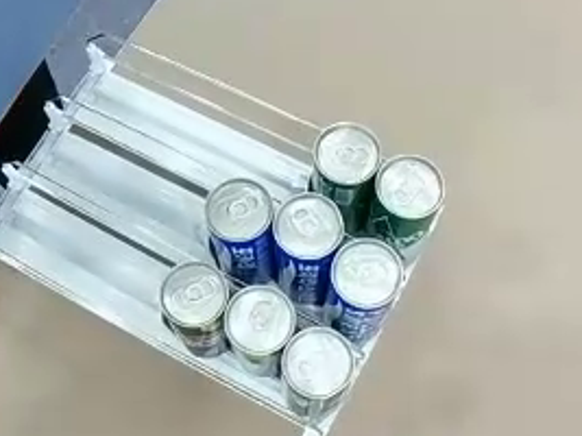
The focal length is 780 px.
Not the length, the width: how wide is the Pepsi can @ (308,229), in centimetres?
The width across the Pepsi can @ (308,229) works out to 4.1 centimetres.

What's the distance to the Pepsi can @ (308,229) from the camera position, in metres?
The Pepsi can @ (308,229) lies at roughly 0.563 metres from the camera.

